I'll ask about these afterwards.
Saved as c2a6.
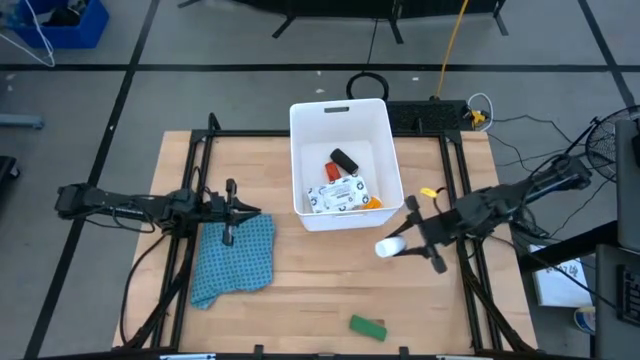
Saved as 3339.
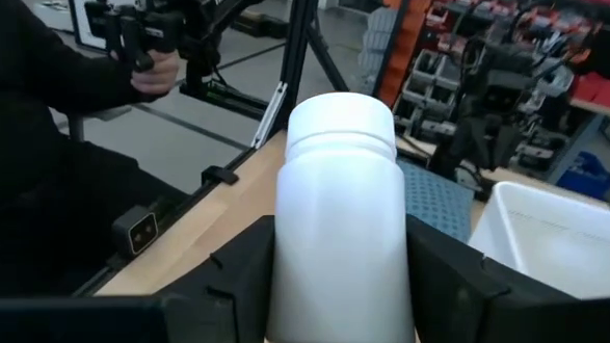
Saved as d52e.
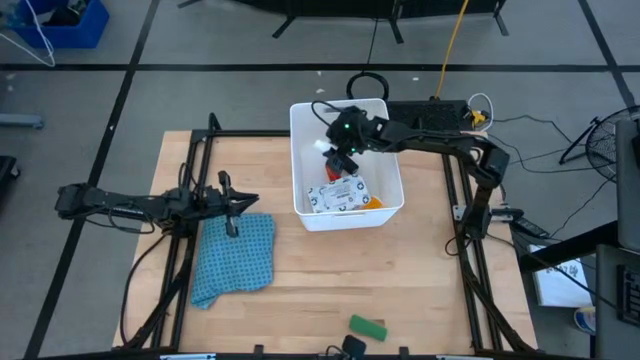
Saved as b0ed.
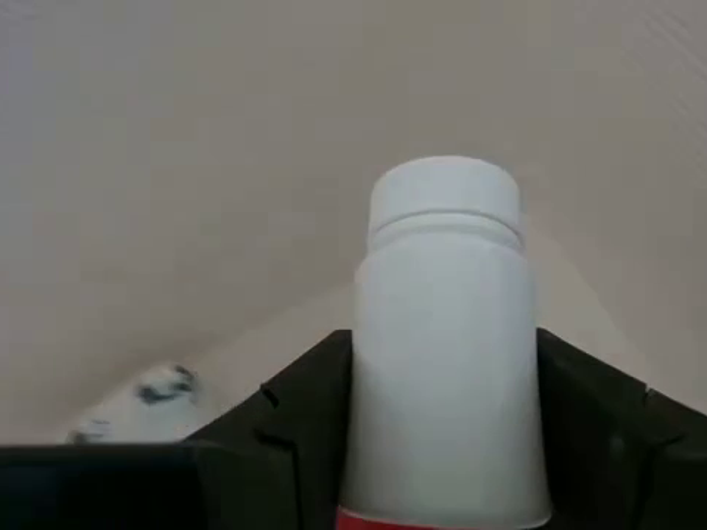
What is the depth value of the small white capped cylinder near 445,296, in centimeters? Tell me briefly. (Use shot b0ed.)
Roughly 8.8 cm from the viewpoint.
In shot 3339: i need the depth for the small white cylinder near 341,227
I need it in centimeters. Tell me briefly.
Roughly 8.6 cm.
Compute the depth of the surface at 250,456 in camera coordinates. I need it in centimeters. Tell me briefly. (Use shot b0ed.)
About 4.9 cm.
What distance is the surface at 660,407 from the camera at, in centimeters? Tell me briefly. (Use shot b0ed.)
About 6.5 cm from the camera.
